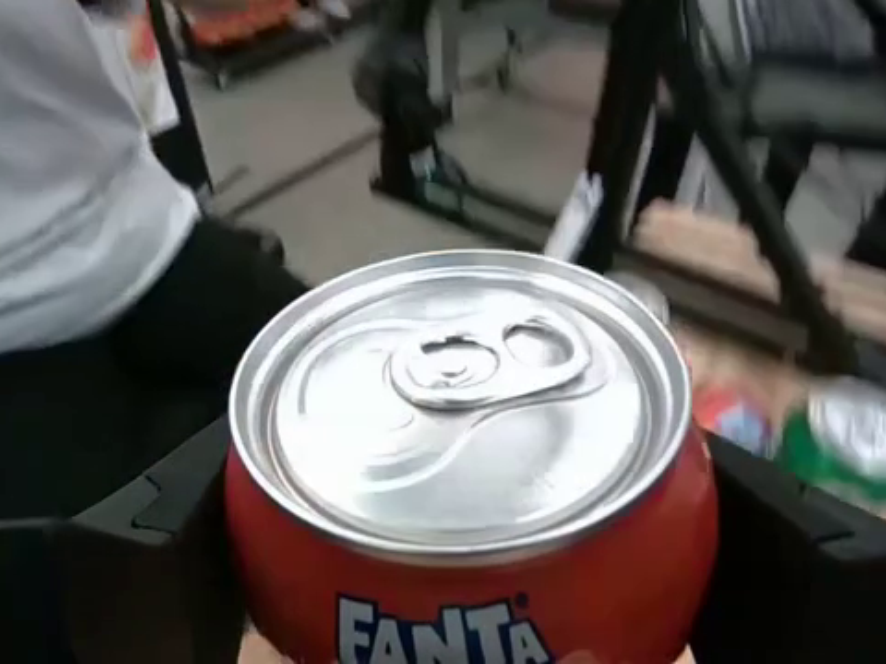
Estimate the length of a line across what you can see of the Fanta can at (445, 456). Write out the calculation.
True span ~ 6.2 cm
Edge pixels: (227, 456), (707, 456)
Span in the image = 707 - 227 = 480 px
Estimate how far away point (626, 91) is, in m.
0.459
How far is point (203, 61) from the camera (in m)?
3.221
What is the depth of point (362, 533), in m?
0.061
